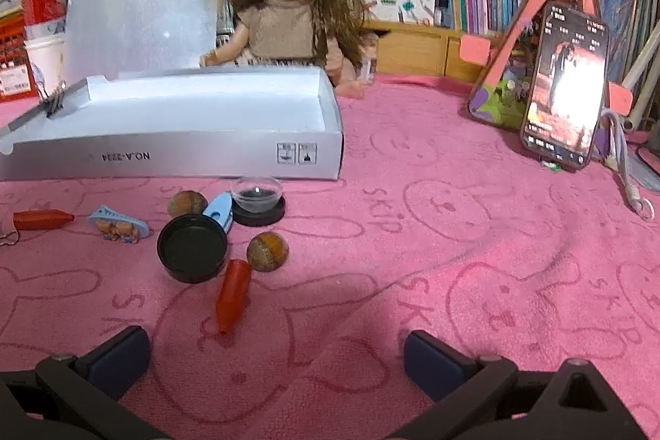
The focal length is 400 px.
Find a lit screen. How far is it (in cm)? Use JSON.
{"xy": [566, 93], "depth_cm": 30.3}
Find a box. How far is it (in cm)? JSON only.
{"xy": [177, 152], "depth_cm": 26.7}
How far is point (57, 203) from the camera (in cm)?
25.1
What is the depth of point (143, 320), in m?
0.17
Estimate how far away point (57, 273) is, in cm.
19.3
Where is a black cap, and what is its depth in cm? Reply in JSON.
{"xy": [192, 247], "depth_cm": 19.2}
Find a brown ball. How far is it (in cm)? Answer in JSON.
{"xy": [267, 251], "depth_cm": 19.3}
